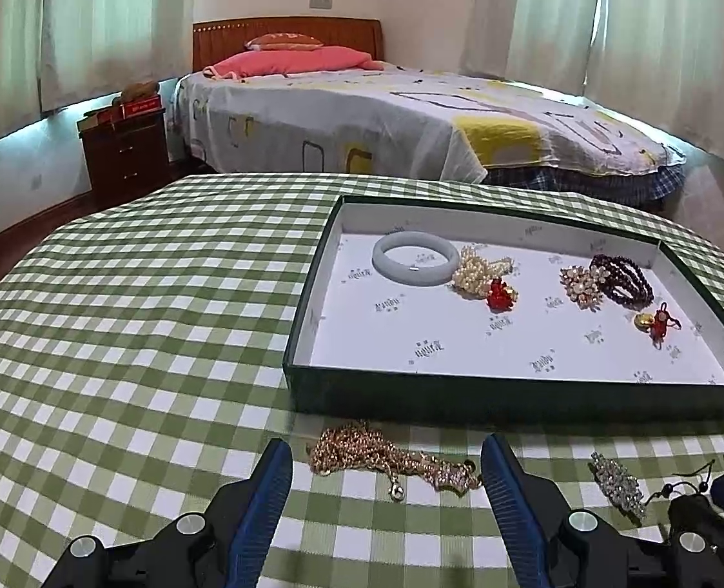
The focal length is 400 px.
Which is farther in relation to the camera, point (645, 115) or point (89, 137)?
point (89, 137)

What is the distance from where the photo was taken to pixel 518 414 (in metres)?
0.182

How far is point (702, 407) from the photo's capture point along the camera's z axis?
0.171 m

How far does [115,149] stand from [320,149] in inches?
57.38

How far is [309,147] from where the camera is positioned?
0.886m

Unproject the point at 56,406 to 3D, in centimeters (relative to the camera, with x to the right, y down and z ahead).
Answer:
(-19.4, 6.1, 18.6)

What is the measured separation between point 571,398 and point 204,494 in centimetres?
18.2

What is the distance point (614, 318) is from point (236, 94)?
137.5 centimetres

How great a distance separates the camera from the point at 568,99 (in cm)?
159.6

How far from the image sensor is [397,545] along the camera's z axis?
13.7cm

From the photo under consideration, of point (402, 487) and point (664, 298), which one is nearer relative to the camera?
point (402, 487)

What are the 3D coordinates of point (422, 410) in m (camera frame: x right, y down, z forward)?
(0.029, 0.056, 0.183)

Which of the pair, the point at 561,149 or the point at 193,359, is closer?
the point at 193,359

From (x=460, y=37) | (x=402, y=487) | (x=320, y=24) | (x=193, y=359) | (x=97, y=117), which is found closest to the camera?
(x=402, y=487)

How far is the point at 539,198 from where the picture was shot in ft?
1.705

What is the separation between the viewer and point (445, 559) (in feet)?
0.429

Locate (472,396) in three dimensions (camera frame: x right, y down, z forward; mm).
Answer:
(51, 47, 173)

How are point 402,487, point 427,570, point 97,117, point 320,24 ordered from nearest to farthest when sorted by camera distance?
1. point 427,570
2. point 402,487
3. point 97,117
4. point 320,24

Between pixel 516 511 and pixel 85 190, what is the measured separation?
2586mm

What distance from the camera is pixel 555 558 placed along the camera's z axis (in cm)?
6.0

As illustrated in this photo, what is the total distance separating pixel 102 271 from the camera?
0.316 metres

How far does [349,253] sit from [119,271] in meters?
0.211

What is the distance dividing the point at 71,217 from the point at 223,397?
225.0cm
